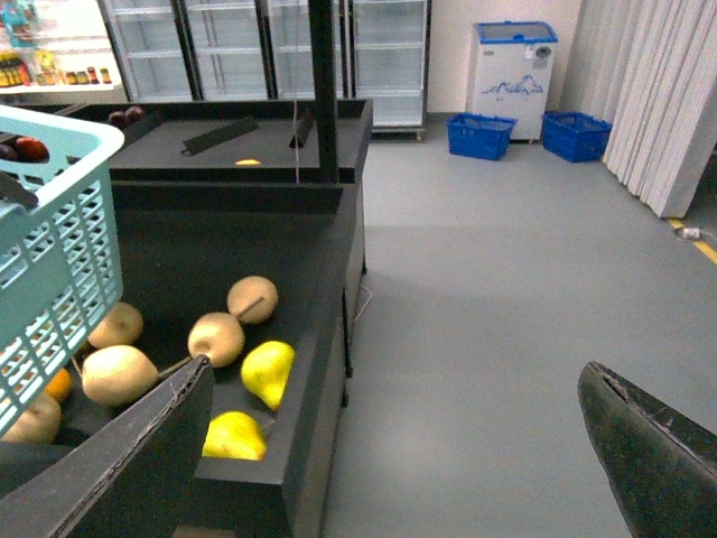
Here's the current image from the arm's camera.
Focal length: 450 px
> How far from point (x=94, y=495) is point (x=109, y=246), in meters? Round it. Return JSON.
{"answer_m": 0.43}
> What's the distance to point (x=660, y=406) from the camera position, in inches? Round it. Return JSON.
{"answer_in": 3}
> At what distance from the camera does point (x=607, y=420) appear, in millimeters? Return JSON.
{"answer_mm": 89}
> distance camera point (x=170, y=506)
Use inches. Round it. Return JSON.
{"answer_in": 3}
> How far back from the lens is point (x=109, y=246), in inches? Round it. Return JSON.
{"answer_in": 17}
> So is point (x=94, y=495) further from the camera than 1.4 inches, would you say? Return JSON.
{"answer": true}
